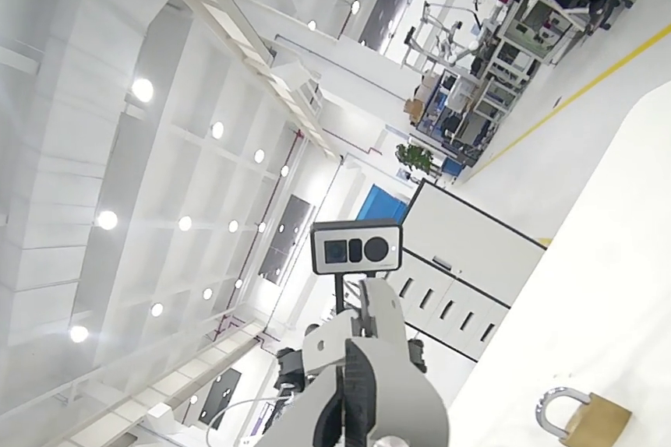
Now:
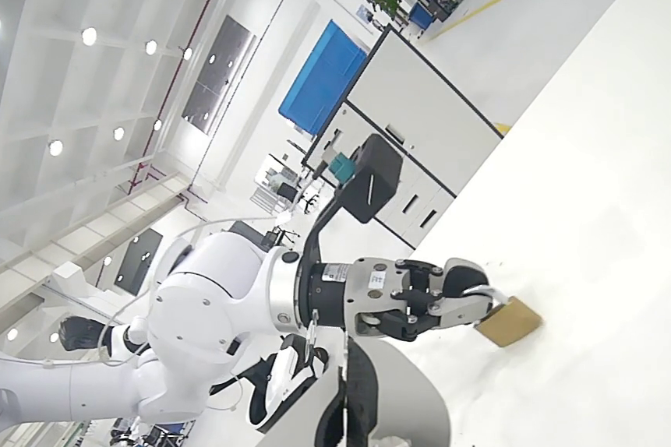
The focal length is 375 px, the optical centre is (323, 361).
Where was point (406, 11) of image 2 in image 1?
[438, 165]
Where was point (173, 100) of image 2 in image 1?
[251, 263]
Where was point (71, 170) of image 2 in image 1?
[168, 326]
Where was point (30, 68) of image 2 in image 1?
[138, 252]
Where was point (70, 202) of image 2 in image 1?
[165, 352]
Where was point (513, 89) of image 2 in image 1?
[554, 207]
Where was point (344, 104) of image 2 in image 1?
hidden
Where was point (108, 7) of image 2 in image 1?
[200, 200]
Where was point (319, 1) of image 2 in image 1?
[364, 172]
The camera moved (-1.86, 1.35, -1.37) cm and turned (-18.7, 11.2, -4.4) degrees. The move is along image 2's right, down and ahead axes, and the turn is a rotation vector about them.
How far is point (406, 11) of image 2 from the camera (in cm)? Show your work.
Match in image 1: (438, 165)
Lens distortion: too large to triangulate
Estimated depth ~ 467.8 cm
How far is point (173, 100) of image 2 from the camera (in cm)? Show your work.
Match in image 1: (251, 263)
Lens distortion: too large to triangulate
Estimated depth ~ 532.1 cm
